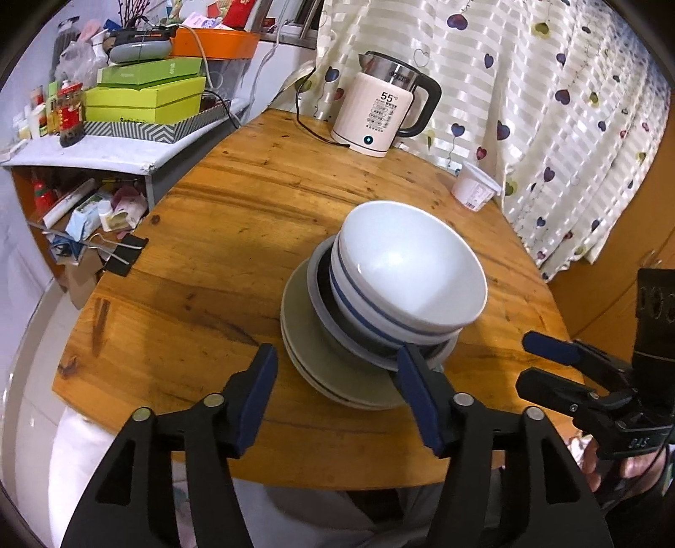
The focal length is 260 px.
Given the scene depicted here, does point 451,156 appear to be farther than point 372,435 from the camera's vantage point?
Yes

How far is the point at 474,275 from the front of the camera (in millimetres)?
177

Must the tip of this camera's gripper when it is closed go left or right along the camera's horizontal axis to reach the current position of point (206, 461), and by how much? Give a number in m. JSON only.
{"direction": "left", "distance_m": 0.033}

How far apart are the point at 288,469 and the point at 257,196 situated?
0.985 ft

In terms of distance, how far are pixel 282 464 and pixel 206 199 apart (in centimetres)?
28.8

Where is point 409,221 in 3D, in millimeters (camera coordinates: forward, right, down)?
(203, 60, -50)

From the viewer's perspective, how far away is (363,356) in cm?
14.8

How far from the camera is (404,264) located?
0.21 m

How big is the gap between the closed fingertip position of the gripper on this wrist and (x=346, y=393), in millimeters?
50

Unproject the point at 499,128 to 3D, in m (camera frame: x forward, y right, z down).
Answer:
(0.562, 0.496, -0.466)

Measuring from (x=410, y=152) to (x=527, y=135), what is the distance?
1.280ft

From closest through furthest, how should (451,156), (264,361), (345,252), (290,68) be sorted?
(264,361) → (345,252) → (290,68) → (451,156)

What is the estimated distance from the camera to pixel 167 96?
0.29 meters

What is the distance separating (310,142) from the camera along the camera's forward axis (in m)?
0.48

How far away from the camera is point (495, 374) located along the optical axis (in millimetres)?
255

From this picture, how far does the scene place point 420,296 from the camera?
205 mm

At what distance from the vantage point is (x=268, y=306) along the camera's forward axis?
0.22 m

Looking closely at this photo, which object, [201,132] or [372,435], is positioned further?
[201,132]

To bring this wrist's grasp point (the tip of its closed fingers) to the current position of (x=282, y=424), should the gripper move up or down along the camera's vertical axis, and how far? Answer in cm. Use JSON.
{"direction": "down", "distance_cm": 6.6}

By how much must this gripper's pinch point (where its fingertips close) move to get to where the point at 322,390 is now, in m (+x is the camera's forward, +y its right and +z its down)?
(0.043, -0.009, 0.042)

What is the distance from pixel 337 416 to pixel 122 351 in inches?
6.98

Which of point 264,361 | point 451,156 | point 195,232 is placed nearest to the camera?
point 264,361

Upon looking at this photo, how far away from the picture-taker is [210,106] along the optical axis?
427mm

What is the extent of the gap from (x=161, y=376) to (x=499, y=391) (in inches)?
13.35

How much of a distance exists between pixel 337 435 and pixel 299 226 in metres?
0.22

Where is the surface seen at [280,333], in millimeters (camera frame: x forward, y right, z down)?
(208, -45, 42)

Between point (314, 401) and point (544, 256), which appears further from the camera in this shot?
point (544, 256)
